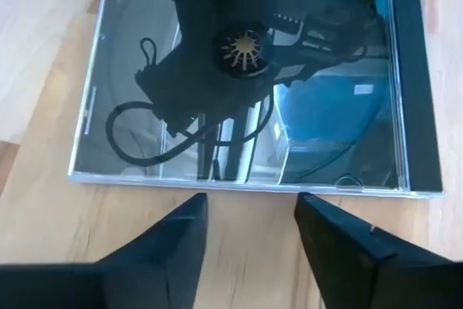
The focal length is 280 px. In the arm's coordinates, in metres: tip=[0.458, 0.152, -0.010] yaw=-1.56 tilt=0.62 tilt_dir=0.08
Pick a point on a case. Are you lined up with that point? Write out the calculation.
Case: at (249, 102)
Spot straight below the gripper: (256, 202)
Error right in the picture ≈ -0.003 m
Error up in the picture ≈ 0.039 m
Picture right, in the arm's axes = (cos(yaw), sin(yaw)) = (cos(-1.56), sin(-1.56)) = (0.011, -1.000)
Picture up, in the arm's axes = (-sin(yaw), cos(yaw)) = (1.000, 0.011)
Move = error right · picture right + error up · picture up = -0.003 · (0.011, -1.000) + 0.039 · (1.000, 0.011) = (0.039, 0.003) m
Goal = tip + move = (0.458, 0.152) + (0.039, 0.003) = (0.497, 0.155) m
Length of the move = √(0.039² + 0.003²) = 0.039 m
Lined up (within 0.02 m)? 0.039 ≥ 0.02, so no
